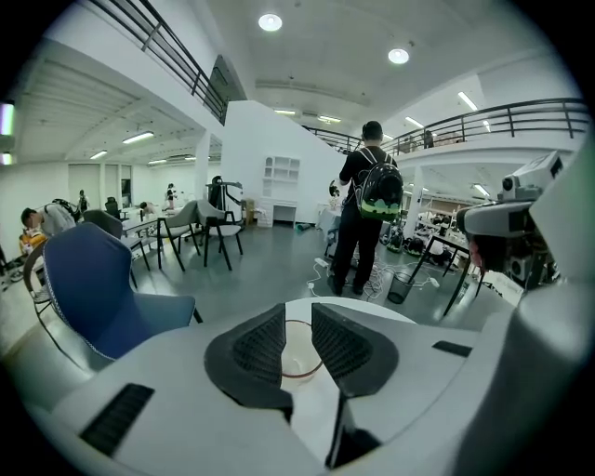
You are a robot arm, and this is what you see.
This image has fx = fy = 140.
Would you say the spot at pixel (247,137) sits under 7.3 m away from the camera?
Yes.
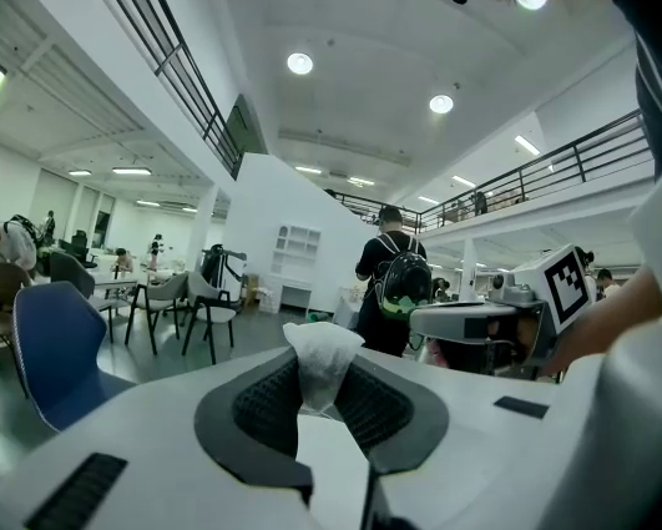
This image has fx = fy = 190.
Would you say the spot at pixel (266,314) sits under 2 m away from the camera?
No.
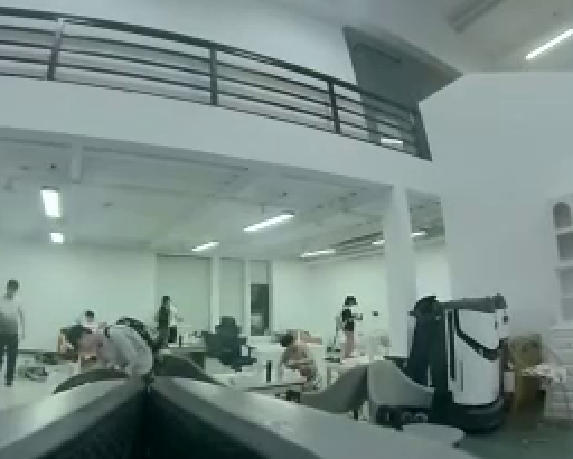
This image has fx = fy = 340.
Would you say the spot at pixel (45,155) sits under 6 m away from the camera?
Yes.
